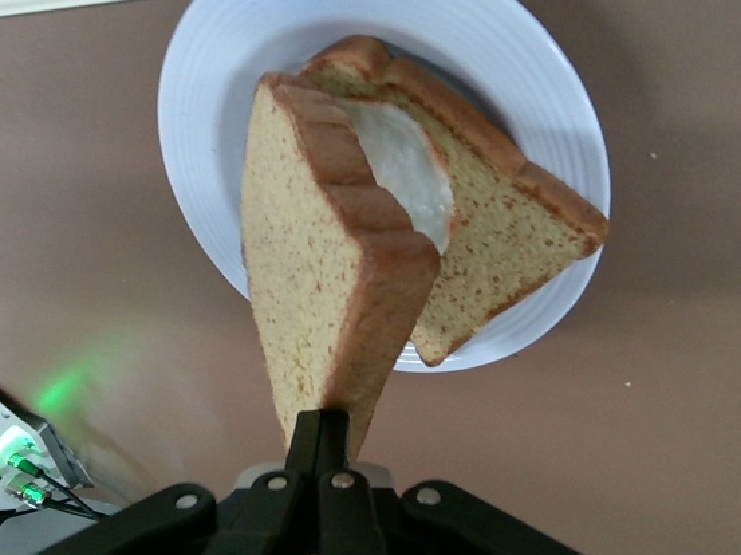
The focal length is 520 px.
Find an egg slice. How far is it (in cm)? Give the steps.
Pixel: (406, 165)
Endpoints: (374, 101), (446, 246)
Size in pixels = √((446 − 374)² + (246 − 101)²) = 162 px
Physical size ≈ 6.8 cm
Distance = focal length × physical size / size in pixels = 520 × 6.8 / 162 = 21.8 cm
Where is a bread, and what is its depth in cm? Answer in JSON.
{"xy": [523, 225], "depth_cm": 20.2}
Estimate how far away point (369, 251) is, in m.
0.129
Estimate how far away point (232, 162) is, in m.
0.273
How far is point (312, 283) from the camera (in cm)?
15.7
